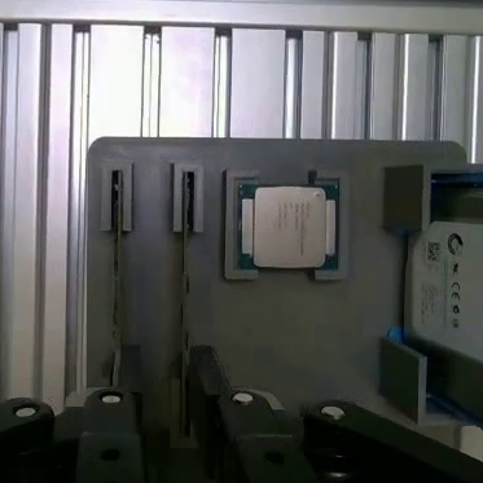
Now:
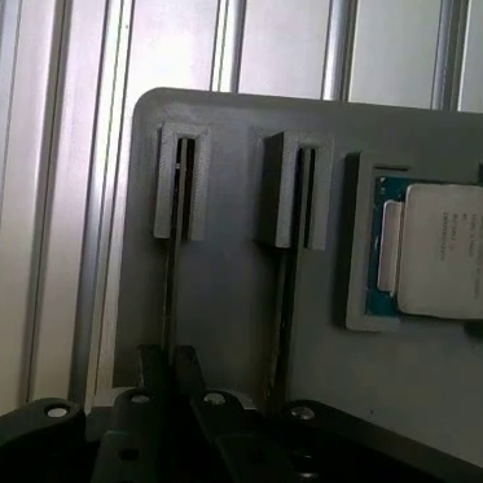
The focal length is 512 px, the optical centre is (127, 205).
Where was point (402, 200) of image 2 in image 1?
[252, 197]
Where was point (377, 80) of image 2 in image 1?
[246, 118]
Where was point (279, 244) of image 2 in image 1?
[176, 230]
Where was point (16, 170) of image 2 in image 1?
[21, 194]
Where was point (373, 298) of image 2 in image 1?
[241, 258]
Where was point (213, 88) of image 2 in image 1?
[143, 131]
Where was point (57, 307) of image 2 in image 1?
[53, 278]
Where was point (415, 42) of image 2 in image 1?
[267, 95]
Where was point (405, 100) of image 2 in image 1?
[263, 133]
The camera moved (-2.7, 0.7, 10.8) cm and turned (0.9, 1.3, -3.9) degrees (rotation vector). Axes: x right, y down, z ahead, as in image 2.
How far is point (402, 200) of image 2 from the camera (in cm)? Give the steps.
Match in image 1: (252, 197)
Lens distortion: small
Without the rotation = (252, 197) rotated by (-0.9, -1.3, 3.9) degrees = (240, 213)
Parallax in x = 240 - 402 = -162 px
Pixels from centre = 240 - 127 = 113 px
Depth = (focal length * move right - pixels from centre * move ahead) / parallax = (512 * (-2.7) - 113 * 10.8) / (-162) = (-1382.4 - 1220.4) / (-162) = -2602.8 / (-162) = 16.1 cm
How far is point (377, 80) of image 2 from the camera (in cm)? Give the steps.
Match in image 1: (246, 118)
Lens distortion: small
Without the rotation = (246, 118) rotated by (-0.9, -1.3, 3.9) degrees = (239, 134)
Parallax in x = 239 - 377 = -138 px
Pixels from centre = 239 - 127 = 112 px
Depth = (focal length * move right - pixels from centre * move ahead) / parallax = (512 * (-2.7) - 112 * 10.8) / (-138) = (-1382.4 - 1209.6) / (-138) = -2592 / (-138) = 18.8 cm
